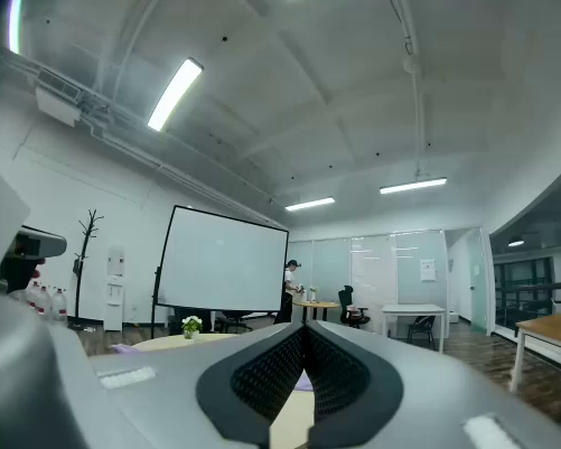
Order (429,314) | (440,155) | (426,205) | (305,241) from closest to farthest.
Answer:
(429,314)
(440,155)
(426,205)
(305,241)

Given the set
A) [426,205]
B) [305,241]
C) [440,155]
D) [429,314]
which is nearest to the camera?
[429,314]

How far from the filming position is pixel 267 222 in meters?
4.567

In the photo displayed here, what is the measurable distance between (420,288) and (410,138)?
300.3cm

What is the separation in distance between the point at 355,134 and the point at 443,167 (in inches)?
83.24

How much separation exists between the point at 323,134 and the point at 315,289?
3093 millimetres

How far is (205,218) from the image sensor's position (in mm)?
1563

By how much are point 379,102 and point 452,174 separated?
2.645m

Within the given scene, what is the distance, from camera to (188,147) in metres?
2.459

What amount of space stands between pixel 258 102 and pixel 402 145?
2709mm

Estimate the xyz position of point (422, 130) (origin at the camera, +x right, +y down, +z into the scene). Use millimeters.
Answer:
(2197, -1586, 1977)

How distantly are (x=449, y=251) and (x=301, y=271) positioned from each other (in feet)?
12.696

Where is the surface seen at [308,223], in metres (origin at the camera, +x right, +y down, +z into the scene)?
(0.827, -0.040, 4.992)

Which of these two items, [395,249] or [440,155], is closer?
[440,155]

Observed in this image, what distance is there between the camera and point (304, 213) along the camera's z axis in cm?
521.4

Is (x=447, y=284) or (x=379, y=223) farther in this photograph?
(x=379, y=223)

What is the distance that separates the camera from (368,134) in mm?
2657

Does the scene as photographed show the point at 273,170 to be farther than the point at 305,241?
No

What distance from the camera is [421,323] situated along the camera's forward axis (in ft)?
6.433

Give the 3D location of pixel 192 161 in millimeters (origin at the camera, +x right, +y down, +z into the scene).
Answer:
(-1982, -1400, 3570)

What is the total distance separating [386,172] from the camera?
3.266 m

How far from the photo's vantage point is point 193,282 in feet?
4.541

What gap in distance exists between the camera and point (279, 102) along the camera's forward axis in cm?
243.1
